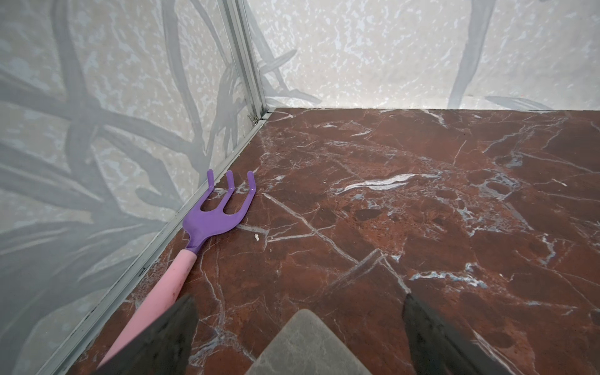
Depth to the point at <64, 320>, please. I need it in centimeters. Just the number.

22.6

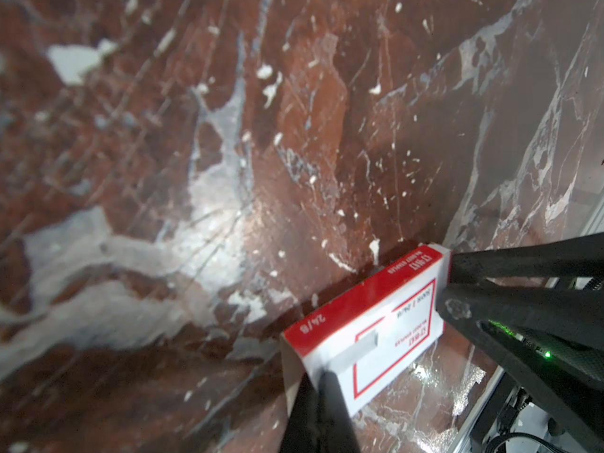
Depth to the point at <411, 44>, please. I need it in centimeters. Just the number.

9.0

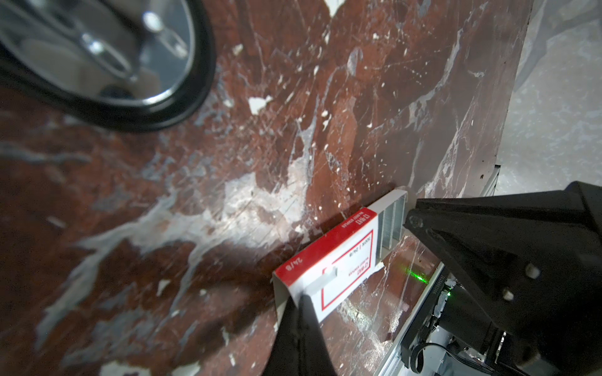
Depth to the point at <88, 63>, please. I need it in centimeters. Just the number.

3.7

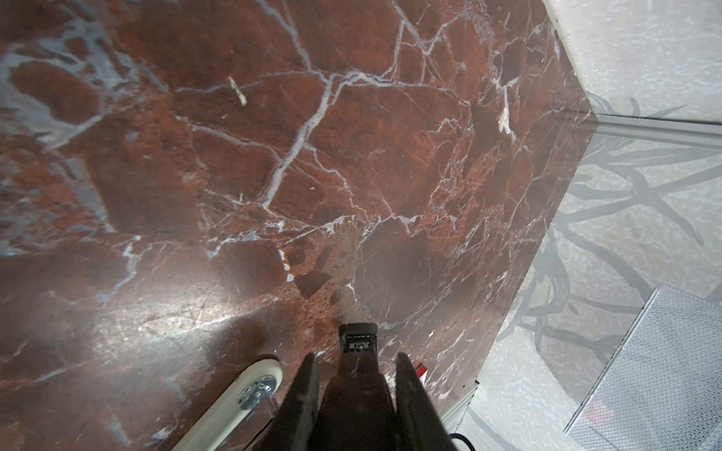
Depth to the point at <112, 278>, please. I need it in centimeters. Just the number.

11.7

